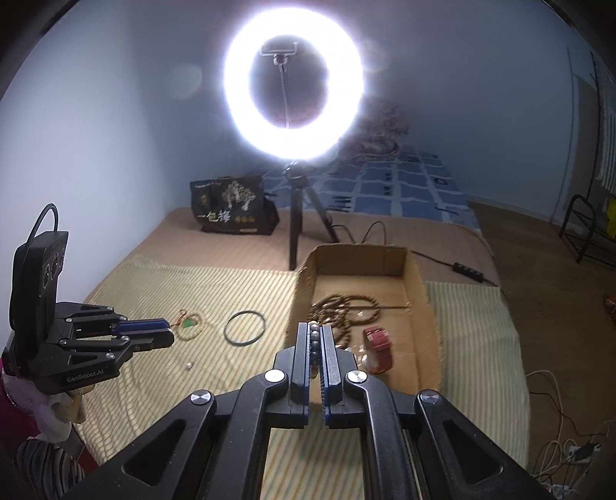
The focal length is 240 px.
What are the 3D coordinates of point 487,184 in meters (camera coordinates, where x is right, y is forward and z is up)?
(1.283, 1.279, 0.597)

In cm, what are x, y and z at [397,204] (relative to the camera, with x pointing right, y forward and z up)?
(27.2, 68.0, 19.5)

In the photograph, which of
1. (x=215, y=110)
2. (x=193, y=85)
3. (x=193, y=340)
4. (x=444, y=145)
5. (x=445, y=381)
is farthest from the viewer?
(x=444, y=145)

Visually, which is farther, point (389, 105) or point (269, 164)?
point (269, 164)

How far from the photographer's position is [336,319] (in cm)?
33.7

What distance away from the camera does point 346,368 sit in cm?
8.8

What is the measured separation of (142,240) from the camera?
0.65 m

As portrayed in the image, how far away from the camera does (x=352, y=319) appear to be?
0.35m

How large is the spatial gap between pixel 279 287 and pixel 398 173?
79.3 cm

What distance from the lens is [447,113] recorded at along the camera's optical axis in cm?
109.6

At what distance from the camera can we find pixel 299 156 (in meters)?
0.37

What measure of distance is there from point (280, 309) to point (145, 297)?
0.32 metres

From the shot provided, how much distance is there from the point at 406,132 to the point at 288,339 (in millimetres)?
1095

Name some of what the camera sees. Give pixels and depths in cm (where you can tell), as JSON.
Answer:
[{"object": "dark printed bag", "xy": [233, 206], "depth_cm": 55.6}, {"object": "ring light", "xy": [293, 83]}, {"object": "black tripod", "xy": [298, 215], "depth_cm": 44.5}]

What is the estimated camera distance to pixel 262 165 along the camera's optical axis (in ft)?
4.00

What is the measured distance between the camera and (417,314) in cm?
31.2

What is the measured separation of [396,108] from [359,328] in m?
1.09

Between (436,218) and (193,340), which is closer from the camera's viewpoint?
(193,340)
